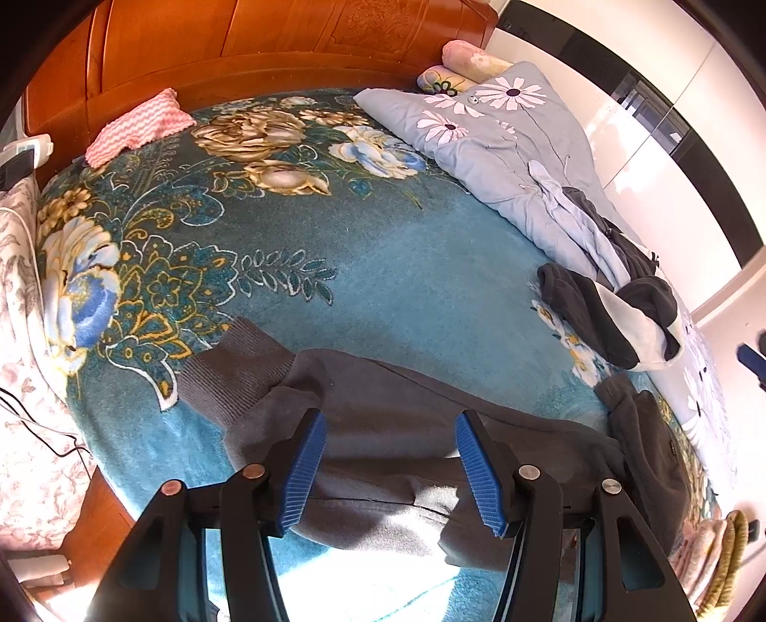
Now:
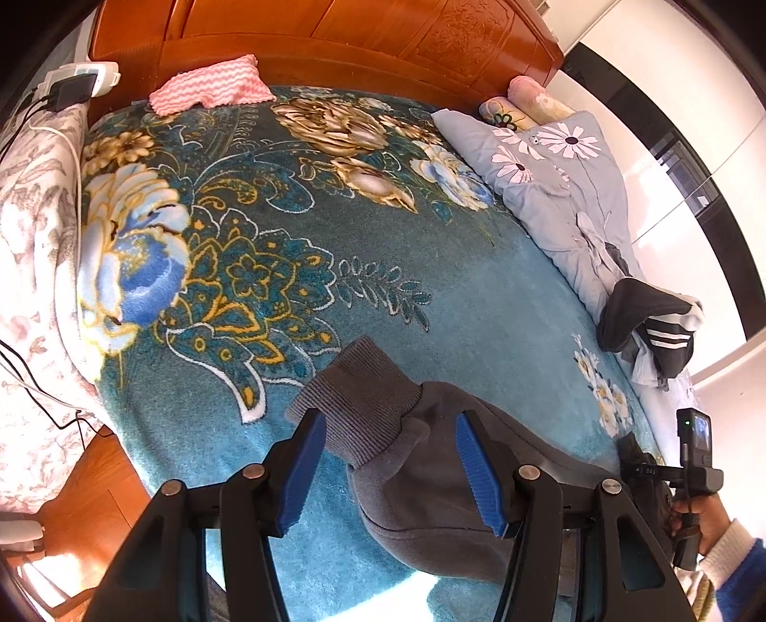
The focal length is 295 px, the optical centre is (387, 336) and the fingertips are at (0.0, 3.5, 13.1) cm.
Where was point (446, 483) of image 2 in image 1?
[340, 453]
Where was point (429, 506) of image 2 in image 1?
[320, 476]
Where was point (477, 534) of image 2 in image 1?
[386, 505]
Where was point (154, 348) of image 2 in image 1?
[99, 362]
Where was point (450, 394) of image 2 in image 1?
[331, 360]
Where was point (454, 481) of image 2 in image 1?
[353, 451]
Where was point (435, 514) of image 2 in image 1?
[327, 484]
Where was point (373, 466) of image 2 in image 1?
[231, 431]
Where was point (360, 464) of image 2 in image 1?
[227, 431]
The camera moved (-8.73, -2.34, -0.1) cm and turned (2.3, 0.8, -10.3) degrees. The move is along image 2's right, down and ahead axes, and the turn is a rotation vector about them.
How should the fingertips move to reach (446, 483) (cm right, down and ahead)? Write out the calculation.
Same point in image 1: (340, 453)
Lens distortion: too large to triangulate
Estimated depth ≈ 16.8 cm
Right of the camera ≈ 3.7 cm
Down from the camera ≈ 9.4 cm
Offset = (right, down, depth) - fingertips = (3.7, 9.4, 16.8) - (0.0, 3.5, 13.1) = (3.7, 5.9, 3.7) cm
If I closed now, would that point be between the fingertips? no
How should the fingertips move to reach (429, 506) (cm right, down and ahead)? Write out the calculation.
Same point in image 1: (320, 476)
Lens distortion: too large to triangulate
Estimated depth ≈ 15.5 cm
Right of the camera ≈ 2.5 cm
Down from the camera ≈ 10.3 cm
Offset = (right, down, depth) - fingertips = (2.5, 10.3, 15.5) - (0.0, 3.5, 13.1) = (2.5, 6.8, 2.4) cm
If I closed now, would that point be between the fingertips? no
